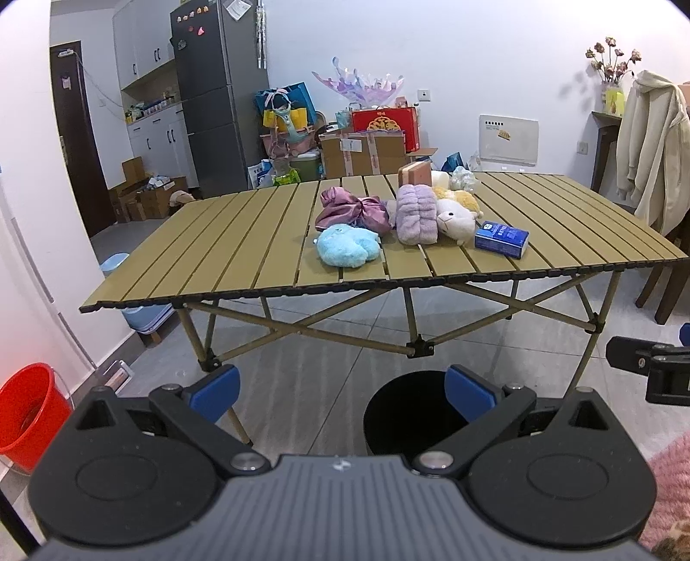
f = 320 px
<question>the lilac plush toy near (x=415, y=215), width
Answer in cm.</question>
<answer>6.0 cm</answer>
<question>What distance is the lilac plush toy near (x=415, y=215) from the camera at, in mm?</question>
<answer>452 mm</answer>
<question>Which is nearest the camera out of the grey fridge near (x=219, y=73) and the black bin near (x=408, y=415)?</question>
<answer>the black bin</answer>
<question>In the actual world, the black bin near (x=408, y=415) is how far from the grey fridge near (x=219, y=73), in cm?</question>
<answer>236.5 cm</answer>
